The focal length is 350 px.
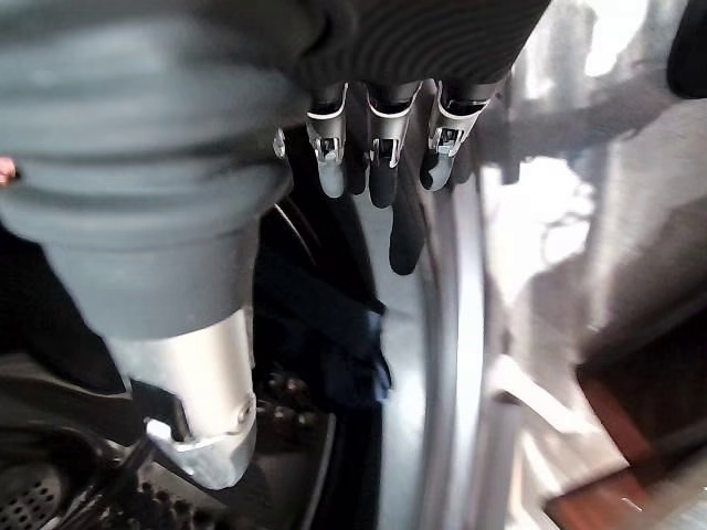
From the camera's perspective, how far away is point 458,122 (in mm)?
126

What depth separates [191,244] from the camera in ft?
0.198

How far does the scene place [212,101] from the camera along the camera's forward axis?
4.8cm

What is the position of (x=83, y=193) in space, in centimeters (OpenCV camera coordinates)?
(-3.8, -1.3, 5.3)

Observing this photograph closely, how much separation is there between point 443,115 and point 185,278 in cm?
10.9

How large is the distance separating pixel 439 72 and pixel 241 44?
42mm

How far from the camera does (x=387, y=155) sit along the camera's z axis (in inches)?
6.10

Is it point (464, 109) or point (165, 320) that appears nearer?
point (165, 320)

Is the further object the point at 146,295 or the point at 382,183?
the point at 382,183

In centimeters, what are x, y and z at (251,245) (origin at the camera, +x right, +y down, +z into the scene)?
(-1.7, -0.7, 6.9)

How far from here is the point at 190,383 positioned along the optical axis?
0.076 m

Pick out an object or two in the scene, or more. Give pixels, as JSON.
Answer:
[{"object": "door seal", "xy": [436, 363]}]

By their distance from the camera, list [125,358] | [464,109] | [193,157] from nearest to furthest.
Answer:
[193,157]
[125,358]
[464,109]

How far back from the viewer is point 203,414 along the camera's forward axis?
0.080 metres

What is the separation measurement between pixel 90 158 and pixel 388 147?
12.4cm

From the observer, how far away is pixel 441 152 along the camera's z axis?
14.3cm

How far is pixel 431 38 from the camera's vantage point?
0.201 ft

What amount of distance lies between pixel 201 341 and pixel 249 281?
0.016 metres
